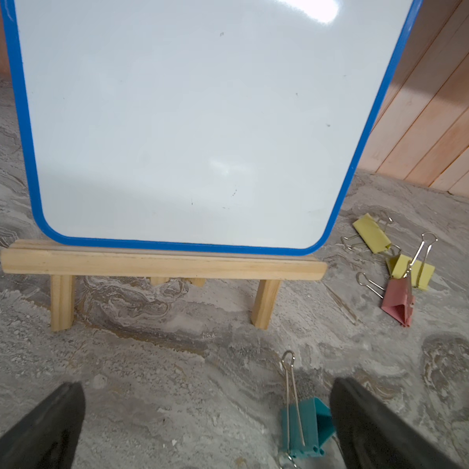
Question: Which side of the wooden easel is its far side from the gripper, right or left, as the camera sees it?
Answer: left

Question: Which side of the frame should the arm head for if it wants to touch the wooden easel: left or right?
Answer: left

